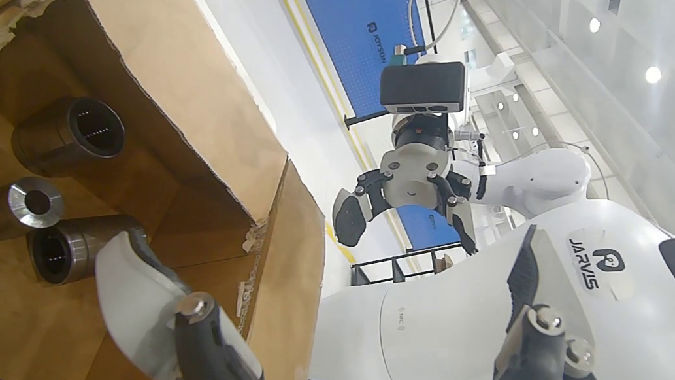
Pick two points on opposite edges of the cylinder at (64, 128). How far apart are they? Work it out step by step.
Actual size ≈ 5.1 cm
Opposite edges: (54, 102), (78, 164)
Size in the image = sqrt((78 - 54)^2 + (164 - 102)^2) = 66 px
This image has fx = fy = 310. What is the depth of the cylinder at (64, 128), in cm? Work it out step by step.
Distance = focal length * actual size / size in the image = 310 * 5.1 / 66 = 24.0 cm
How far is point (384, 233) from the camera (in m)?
3.953
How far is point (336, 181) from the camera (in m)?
2.883
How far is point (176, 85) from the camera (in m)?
0.232
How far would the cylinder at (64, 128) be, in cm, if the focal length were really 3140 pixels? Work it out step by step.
Distance = focal length * actual size / size in the image = 3140 * 5.1 / 66 = 242.6 cm
